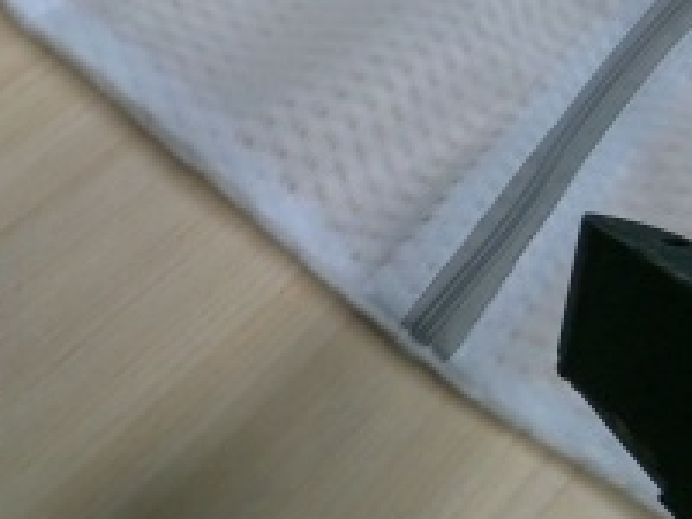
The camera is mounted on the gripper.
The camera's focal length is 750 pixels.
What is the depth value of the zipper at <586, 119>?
approx. 205 mm
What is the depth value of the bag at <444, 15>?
approx. 201 mm
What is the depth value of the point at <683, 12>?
approx. 234 mm
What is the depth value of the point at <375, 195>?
approx. 178 mm
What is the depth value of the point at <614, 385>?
approx. 100 mm
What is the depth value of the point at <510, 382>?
approx. 169 mm
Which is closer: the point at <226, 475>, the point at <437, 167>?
the point at <226, 475>
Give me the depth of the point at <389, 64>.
approx. 190 mm
